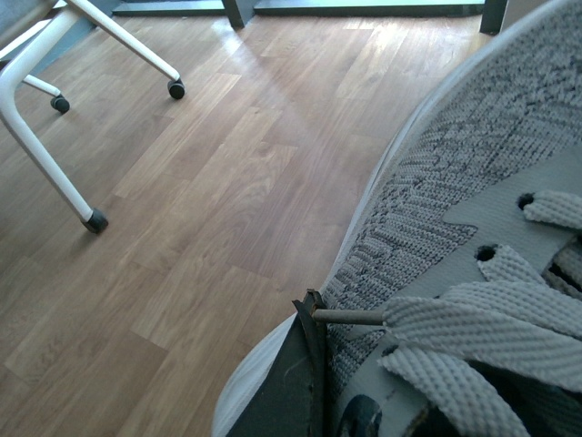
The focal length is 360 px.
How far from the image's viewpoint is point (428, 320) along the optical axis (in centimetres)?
6.9

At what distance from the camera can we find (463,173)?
0.089 meters

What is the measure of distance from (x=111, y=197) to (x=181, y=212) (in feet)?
0.809

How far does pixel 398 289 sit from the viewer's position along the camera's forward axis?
80 mm

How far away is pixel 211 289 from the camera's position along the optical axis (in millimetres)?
719

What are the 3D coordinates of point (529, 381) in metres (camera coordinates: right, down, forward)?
(0.048, 0.032, 0.072)

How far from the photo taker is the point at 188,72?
1264mm

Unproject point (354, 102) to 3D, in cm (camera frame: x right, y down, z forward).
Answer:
(16.2, -31.0, 93.2)

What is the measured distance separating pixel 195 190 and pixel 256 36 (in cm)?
72.5

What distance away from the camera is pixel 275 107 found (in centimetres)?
100.6

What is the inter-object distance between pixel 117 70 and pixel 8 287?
0.928 meters

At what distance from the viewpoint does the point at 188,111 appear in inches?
43.80

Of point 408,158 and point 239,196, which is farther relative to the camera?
point 239,196

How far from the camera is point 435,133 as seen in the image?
10.6 cm

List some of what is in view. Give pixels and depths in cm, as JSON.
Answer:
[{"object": "floor", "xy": [227, 181], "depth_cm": 88.8}]

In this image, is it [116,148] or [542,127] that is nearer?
[542,127]

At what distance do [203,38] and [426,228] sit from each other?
1.539 meters

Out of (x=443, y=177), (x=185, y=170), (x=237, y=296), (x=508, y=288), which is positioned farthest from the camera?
(x=185, y=170)
